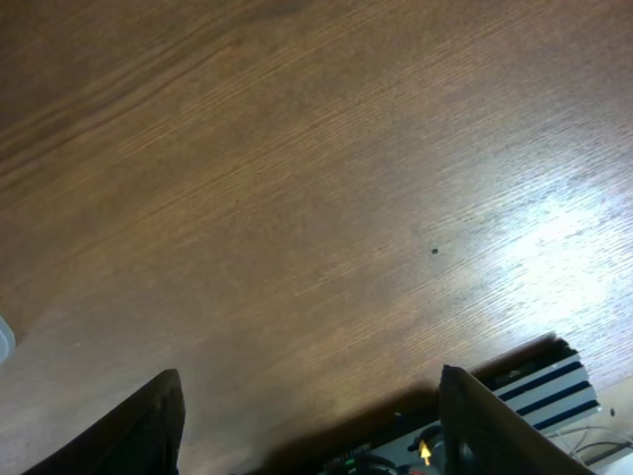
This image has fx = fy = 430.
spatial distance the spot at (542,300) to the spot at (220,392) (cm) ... 27.5
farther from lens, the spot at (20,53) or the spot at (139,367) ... spot at (139,367)
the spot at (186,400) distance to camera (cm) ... 36.0
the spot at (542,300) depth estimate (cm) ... 34.8
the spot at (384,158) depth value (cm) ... 31.6
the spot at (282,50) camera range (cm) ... 29.5
